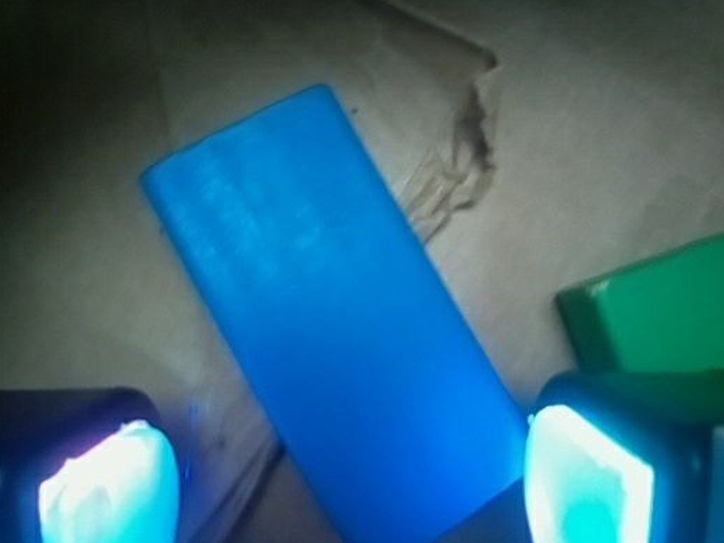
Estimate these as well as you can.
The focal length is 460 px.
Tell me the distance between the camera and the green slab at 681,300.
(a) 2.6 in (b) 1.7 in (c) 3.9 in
(a)
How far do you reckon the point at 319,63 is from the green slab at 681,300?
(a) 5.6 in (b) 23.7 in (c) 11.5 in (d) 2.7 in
(d)
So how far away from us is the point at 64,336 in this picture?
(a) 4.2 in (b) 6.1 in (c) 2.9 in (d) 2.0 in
(c)
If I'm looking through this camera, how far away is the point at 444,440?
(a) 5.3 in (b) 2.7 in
(b)
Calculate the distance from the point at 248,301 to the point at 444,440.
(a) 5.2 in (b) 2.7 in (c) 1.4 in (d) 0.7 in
(c)
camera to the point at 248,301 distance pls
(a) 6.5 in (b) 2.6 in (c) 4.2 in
(b)
